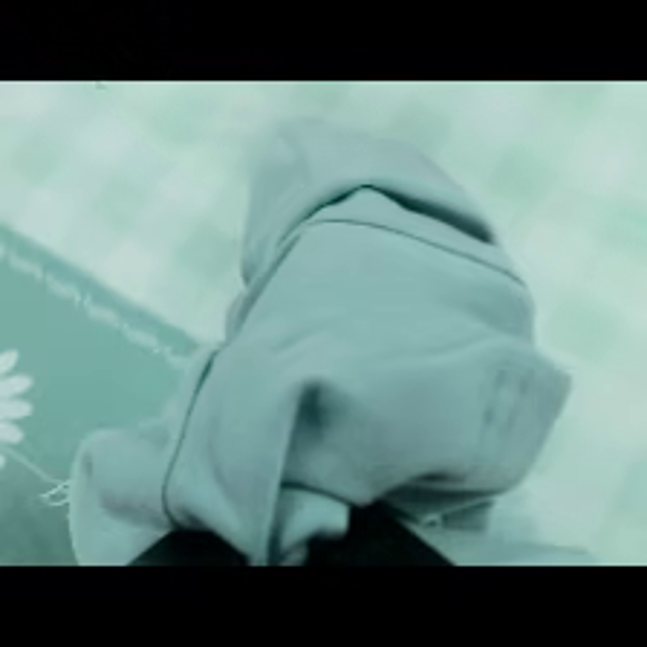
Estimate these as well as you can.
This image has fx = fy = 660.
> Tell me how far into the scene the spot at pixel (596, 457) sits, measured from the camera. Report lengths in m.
0.411 metres.
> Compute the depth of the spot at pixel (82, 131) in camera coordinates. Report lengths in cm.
52.8 centimetres.
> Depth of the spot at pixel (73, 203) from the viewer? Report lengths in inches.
20.0 inches.
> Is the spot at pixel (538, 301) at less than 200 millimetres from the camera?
Nope.
